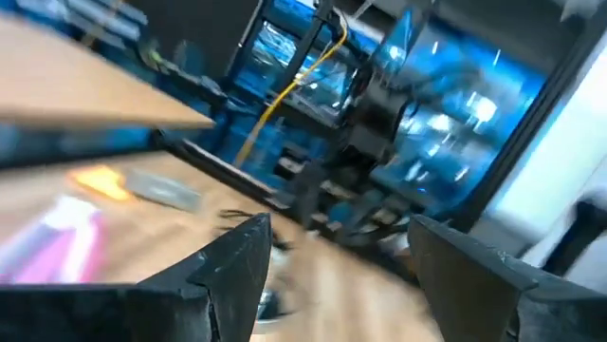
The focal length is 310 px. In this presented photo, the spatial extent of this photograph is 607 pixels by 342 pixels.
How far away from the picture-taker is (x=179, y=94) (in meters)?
2.352

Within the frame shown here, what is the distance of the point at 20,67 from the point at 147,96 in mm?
373

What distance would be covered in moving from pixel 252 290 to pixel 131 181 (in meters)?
0.485

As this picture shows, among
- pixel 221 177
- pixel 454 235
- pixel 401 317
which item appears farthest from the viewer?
pixel 221 177

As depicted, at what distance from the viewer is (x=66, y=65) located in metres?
0.813

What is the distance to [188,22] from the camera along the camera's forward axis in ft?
7.789

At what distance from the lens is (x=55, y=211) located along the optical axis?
0.350 meters

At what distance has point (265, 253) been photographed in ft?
0.308

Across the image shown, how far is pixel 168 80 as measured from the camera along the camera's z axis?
91.37 inches

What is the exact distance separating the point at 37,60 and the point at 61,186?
51.7cm

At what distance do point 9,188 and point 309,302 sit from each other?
0.395 meters

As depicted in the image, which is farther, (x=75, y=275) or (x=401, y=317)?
(x=401, y=317)

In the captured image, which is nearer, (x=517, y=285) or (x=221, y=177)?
(x=517, y=285)

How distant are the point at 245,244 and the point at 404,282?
29.82 inches

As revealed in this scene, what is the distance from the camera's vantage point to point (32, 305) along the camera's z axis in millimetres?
37

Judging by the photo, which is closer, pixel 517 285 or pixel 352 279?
pixel 517 285

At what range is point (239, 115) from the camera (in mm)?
2376

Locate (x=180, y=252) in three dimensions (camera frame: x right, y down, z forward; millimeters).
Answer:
(-164, 102, 399)

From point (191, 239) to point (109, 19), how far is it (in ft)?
8.033

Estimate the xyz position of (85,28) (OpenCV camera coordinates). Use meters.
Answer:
(-1.559, -1.029, 2.148)

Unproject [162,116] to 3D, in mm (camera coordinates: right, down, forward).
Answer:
(-386, -154, 822)

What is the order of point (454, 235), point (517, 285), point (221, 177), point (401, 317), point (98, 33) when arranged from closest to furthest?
point (517, 285) → point (454, 235) → point (401, 317) → point (221, 177) → point (98, 33)

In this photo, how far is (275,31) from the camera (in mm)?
2482
